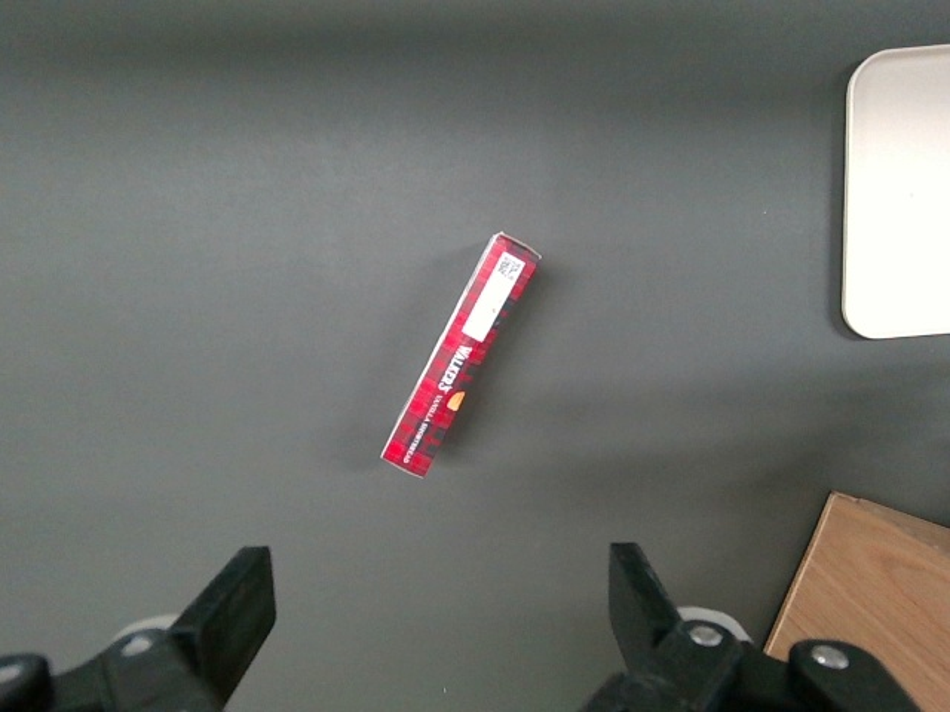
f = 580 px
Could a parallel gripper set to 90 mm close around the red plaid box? yes
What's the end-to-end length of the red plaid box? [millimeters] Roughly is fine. 221 mm
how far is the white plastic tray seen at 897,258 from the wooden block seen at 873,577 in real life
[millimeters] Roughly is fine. 296 mm
